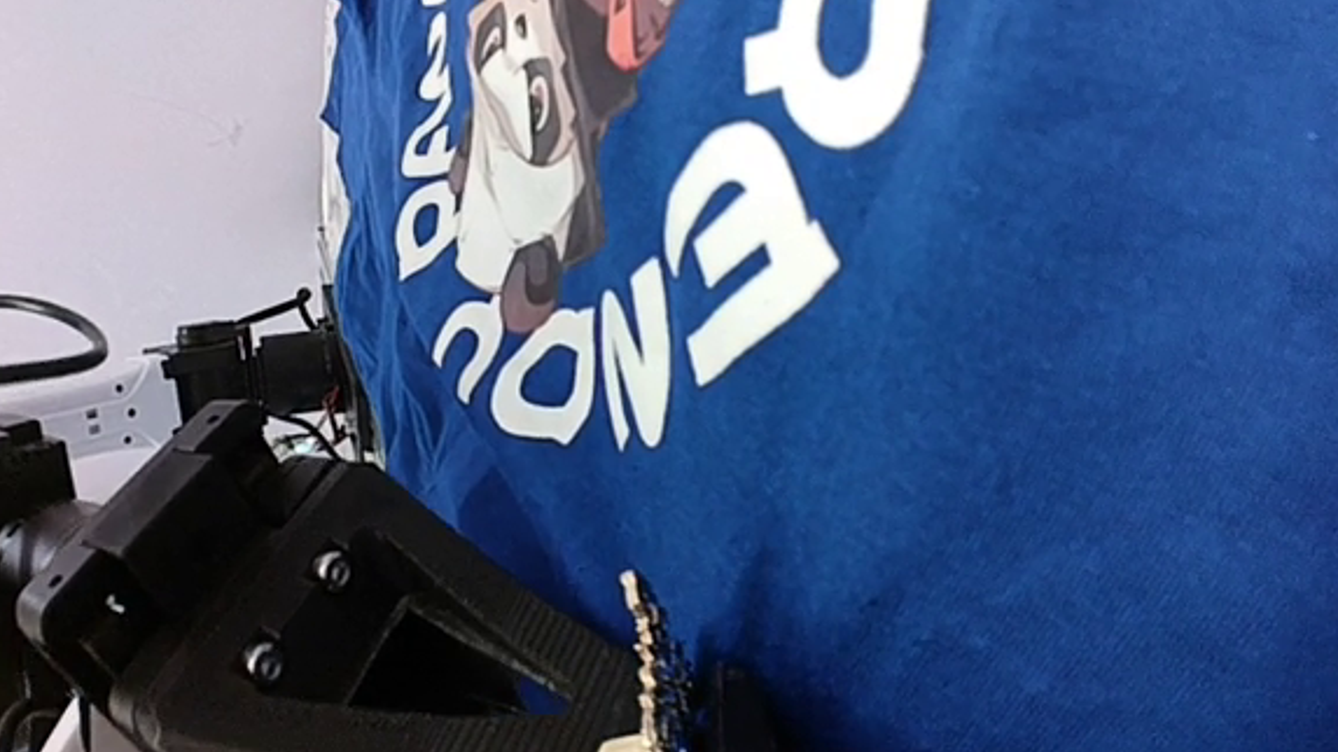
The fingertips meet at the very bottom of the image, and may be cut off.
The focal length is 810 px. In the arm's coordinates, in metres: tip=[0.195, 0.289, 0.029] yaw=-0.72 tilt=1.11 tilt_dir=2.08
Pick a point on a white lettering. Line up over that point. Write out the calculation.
White lettering: pixel (767, 218)
Going straight down, the gripper lands at: (749, 694)
Offset right in the picture ≈ -0.004 m
Offset up in the picture ≈ 0.063 m
Picture right, in the arm's axes = (cos(yaw), sin(yaw)) = (cos(-0.72), sin(-0.72)) = (0.752, -0.659)
Picture up, in the arm's axes = (-sin(yaw), cos(yaw)) = (0.659, 0.752)
Move = offset right × picture right + offset up × picture up = -0.004 × (0.752, -0.659) + 0.063 × (0.659, 0.752) = (0.039, 0.050) m
New position = tip + move = (0.195, 0.289) + (0.039, 0.050) = (0.234, 0.339) m
Length of the move = √(0.039² + 0.050²) = 0.063 m
Lined up already (within 0.02 m)? 0.063 ≥ 0.02, so no
